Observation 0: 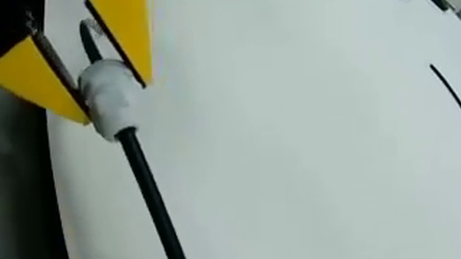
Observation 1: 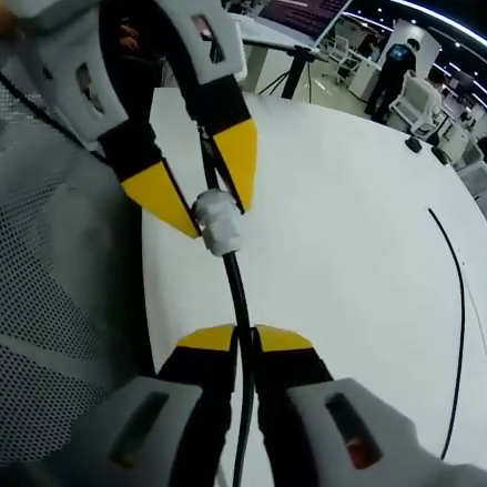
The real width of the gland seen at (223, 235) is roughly 0.7in.
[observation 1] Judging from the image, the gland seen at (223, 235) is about 1.3in long.
